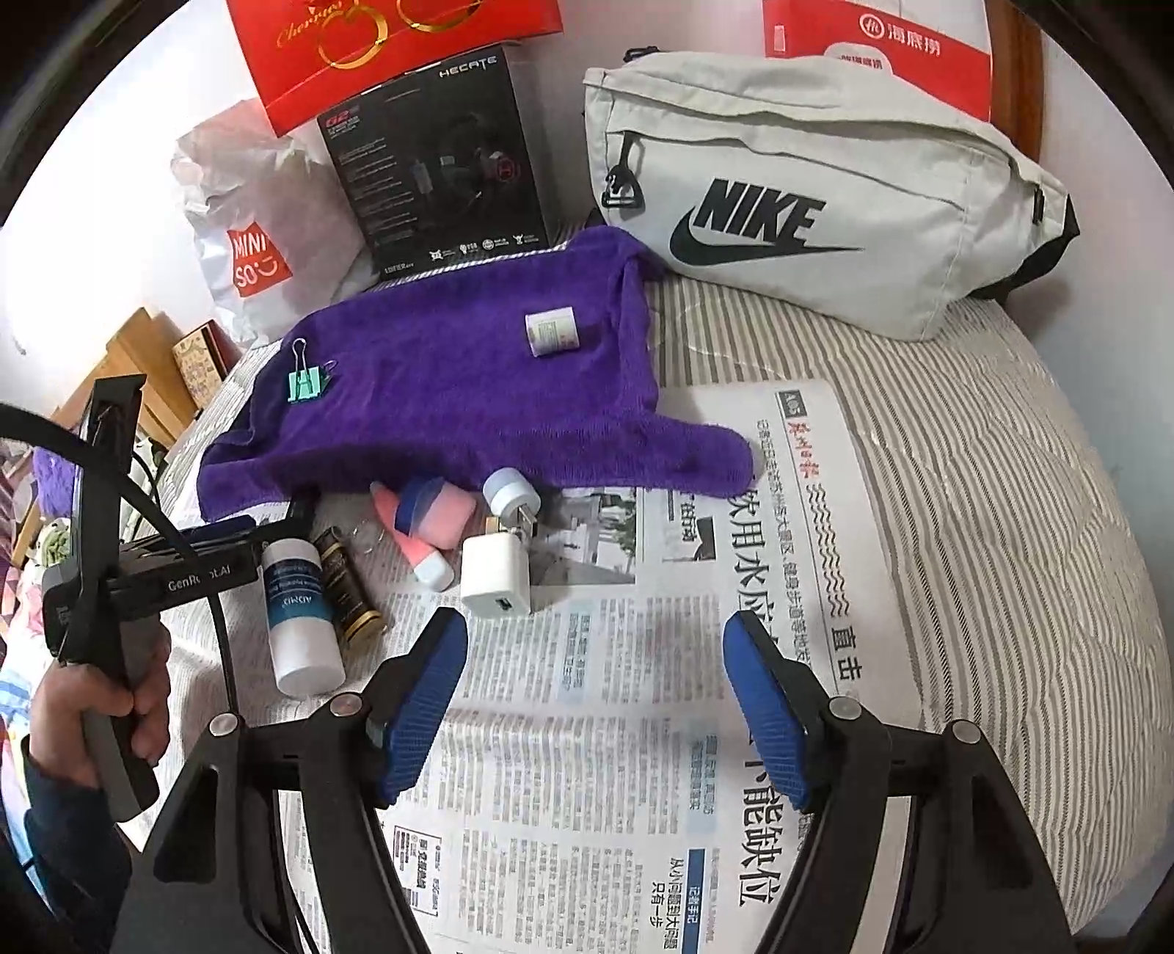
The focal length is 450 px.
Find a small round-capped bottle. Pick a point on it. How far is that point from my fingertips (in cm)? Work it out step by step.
Where the fingertips would meet: pixel (599, 624), depth ≈ 12.9 cm
Small round-capped bottle: pixel (512, 496), depth ≈ 20.8 cm
Ahead = object depth - fingertip depth = 20.8 - 12.9 = 7.9 cm
Right of the fingertips ≈ -4.0 cm
Down from the fingertips ≈ -3.8 cm
Straight-line distance = √(ahead² + right² + down²) = √(7.9² + (-4.0)² + (-3.8)²) = 9.6 cm
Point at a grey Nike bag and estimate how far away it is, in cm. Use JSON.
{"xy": [822, 199], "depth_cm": 22.0}
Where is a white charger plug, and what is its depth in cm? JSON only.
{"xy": [497, 573], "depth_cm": 18.0}
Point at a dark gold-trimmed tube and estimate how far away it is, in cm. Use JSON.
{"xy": [349, 591], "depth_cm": 20.3}
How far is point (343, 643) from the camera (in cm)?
19.5
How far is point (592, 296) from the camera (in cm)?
32.3
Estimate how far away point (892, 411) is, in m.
0.229
